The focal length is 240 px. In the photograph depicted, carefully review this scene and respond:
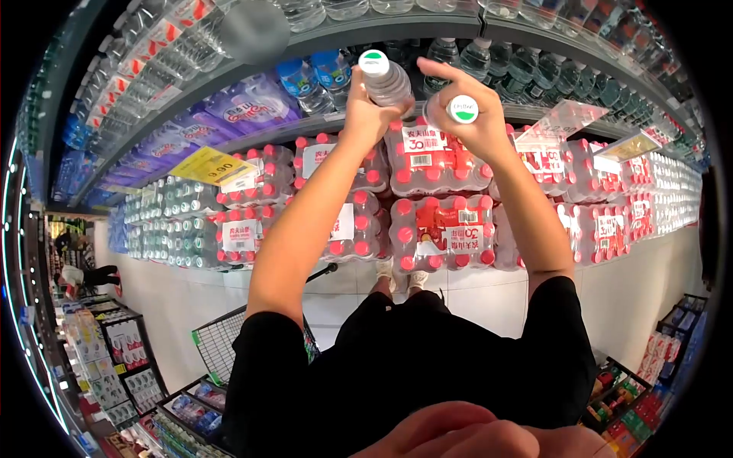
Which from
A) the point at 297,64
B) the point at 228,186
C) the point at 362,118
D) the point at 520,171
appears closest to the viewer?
the point at 520,171

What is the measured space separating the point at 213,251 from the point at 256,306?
507mm

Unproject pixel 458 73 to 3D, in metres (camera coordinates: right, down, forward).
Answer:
(0.110, -0.169, 0.203)

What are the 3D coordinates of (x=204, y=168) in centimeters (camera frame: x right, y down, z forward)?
(-38.3, -14.3, 48.0)

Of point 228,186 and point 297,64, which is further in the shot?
point 228,186

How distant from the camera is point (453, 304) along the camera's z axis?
149.8 cm

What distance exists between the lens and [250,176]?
59.5 cm

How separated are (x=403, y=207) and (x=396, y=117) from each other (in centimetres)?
23.2

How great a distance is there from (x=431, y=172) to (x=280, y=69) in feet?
1.220

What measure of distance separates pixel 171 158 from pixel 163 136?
204mm

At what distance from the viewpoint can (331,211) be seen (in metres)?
0.339

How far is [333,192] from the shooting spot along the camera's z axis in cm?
32.6

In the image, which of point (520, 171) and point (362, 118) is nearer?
point (520, 171)

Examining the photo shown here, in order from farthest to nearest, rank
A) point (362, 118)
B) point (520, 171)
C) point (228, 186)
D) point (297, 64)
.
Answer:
point (228, 186) > point (297, 64) > point (362, 118) > point (520, 171)

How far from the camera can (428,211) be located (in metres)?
0.480

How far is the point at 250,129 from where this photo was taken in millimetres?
551

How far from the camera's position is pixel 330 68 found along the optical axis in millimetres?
366

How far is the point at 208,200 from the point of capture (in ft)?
2.135

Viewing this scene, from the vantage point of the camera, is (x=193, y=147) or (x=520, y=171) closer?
(x=520, y=171)

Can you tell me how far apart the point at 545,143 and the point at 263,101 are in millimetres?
677

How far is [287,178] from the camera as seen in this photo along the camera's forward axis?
0.655m

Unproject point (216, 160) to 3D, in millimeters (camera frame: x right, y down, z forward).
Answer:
(-333, -153, 461)

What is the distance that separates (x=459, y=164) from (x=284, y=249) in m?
0.379
